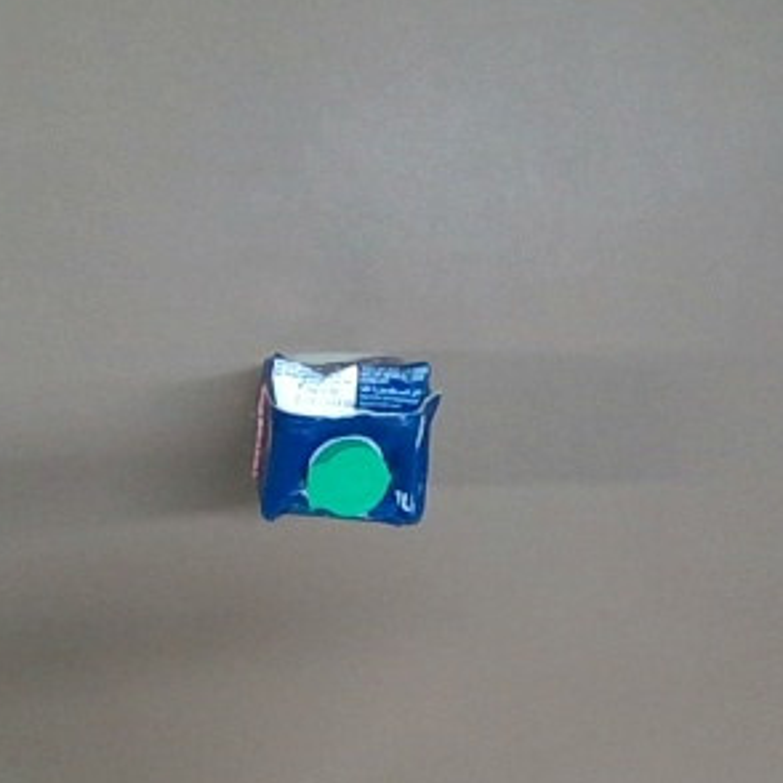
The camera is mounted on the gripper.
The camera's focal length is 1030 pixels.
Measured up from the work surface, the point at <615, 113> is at 0 millimetres.
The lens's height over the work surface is 611 millimetres.
